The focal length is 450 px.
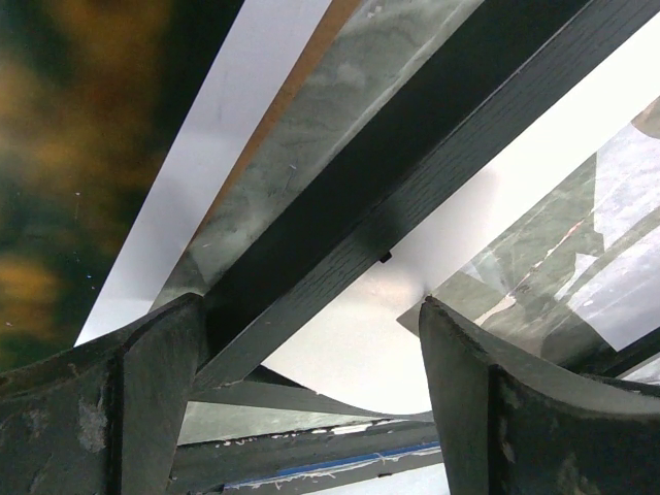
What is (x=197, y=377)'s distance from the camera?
154mm

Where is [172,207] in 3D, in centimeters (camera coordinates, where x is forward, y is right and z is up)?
(12.5, -4.4, 1.1)

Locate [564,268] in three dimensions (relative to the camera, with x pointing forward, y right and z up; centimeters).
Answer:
(23.5, 12.4, -1.1)

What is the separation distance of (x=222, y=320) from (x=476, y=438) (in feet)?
0.290

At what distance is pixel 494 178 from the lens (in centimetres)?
14.9

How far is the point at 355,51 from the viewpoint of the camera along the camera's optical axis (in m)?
0.111

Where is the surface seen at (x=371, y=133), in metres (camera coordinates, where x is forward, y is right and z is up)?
(0.126, 0.012, 0.032)

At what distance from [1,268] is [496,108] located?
137 mm

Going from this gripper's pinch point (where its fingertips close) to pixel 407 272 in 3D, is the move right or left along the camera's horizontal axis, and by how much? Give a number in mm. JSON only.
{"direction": "right", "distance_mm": 37}

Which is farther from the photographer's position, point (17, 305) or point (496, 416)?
point (17, 305)

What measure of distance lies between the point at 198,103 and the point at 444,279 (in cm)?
12.5

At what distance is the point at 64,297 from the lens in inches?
5.35

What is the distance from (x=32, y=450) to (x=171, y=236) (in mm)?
77

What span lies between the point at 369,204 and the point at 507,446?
2.61 inches

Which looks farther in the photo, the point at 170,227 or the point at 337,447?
the point at 337,447

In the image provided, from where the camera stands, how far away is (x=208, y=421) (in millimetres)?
232

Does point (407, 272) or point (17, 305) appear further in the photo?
point (407, 272)

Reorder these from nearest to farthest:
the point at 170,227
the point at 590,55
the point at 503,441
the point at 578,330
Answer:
the point at 503,441, the point at 590,55, the point at 170,227, the point at 578,330

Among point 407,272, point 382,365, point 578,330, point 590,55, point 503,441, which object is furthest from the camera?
point 578,330

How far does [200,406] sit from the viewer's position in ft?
0.714

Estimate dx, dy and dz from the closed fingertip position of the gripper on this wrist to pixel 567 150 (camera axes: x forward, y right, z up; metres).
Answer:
(0.003, 0.089, 0.052)

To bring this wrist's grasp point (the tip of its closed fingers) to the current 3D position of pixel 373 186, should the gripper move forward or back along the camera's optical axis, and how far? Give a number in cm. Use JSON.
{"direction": "back", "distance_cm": 2.8}

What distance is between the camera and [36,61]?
0.088 m

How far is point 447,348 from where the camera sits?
0.115m

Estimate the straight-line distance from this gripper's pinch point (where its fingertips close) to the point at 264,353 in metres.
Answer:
0.027

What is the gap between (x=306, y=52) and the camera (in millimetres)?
106

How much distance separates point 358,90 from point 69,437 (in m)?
0.101
